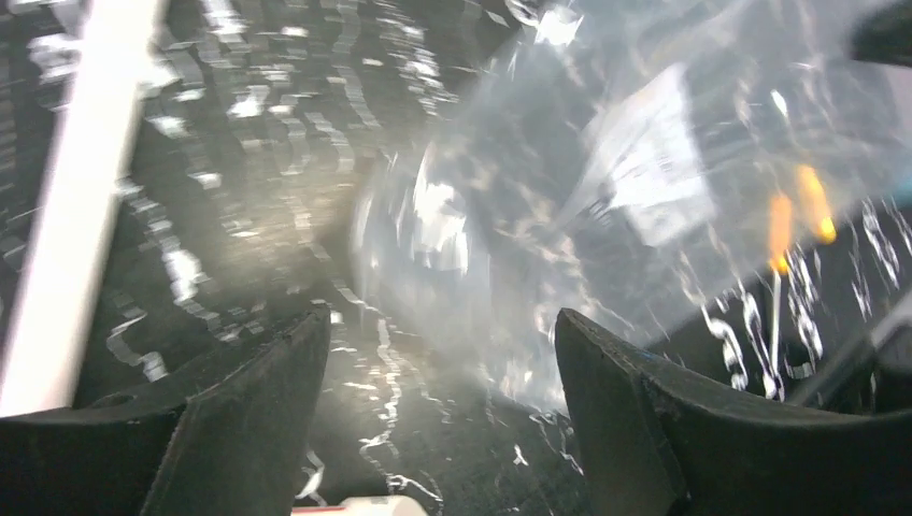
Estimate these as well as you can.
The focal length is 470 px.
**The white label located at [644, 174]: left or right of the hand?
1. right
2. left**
1.

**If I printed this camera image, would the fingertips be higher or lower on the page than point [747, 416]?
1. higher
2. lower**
1.

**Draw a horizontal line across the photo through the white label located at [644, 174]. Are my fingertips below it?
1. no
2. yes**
2.

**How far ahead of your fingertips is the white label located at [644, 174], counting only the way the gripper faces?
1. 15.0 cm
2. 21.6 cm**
2.

